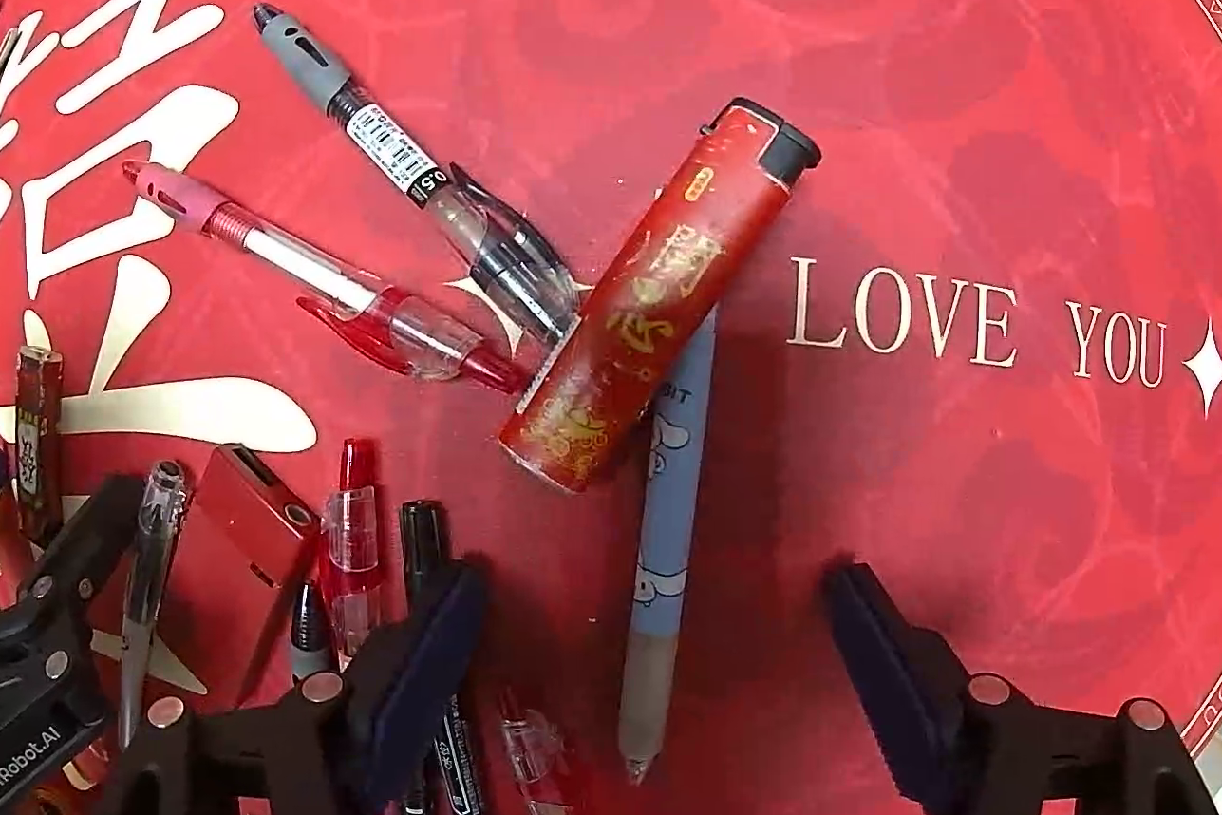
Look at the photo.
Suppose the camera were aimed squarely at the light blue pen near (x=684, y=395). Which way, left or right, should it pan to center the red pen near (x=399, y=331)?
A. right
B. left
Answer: B. left
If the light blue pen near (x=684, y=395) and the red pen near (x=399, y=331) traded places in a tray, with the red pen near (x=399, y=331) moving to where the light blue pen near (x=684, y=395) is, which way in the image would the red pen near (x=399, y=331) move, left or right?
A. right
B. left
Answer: A. right
